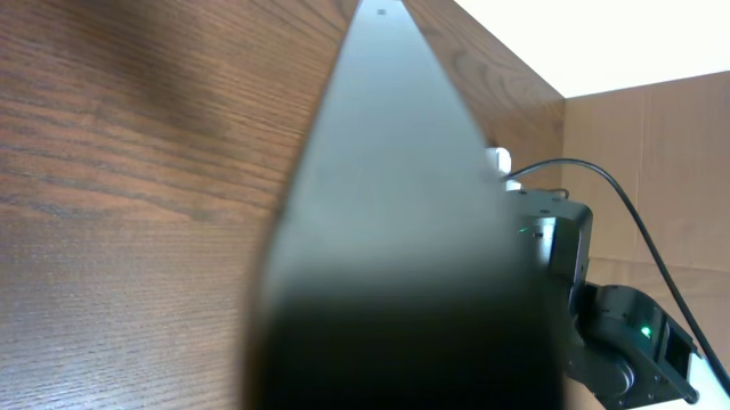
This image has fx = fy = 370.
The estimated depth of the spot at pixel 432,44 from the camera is 0.532 m.
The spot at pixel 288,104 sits 0.358 m from the camera.
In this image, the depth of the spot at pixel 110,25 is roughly 0.252 m.
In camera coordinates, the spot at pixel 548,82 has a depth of 0.884 m.
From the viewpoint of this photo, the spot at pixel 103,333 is 0.255 m away.
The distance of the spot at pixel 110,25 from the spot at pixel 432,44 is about 0.404 m.
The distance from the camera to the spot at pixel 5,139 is 0.217 m.
